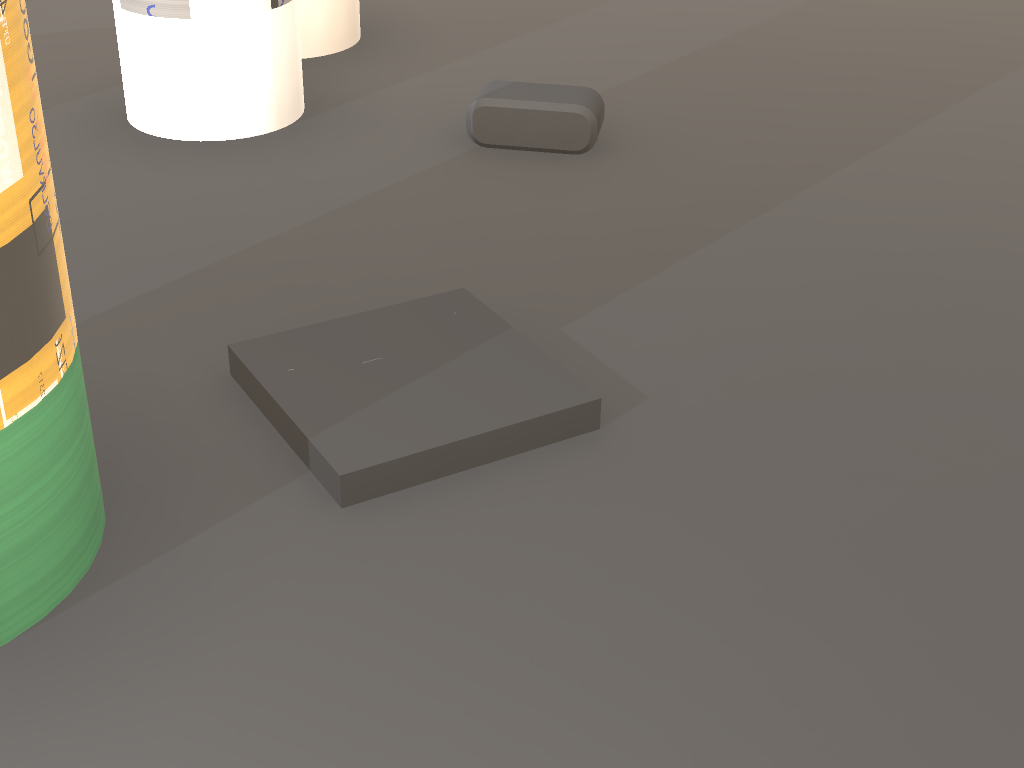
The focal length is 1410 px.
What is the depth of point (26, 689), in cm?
23.5
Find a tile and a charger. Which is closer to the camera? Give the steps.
Tile: at (410, 394), depth ≈ 30.5 cm
Charger: at (535, 117), depth ≈ 44.8 cm
Compare the depths: 30.5 < 44.8
Closer: tile
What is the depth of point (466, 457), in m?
0.293
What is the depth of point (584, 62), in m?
0.539
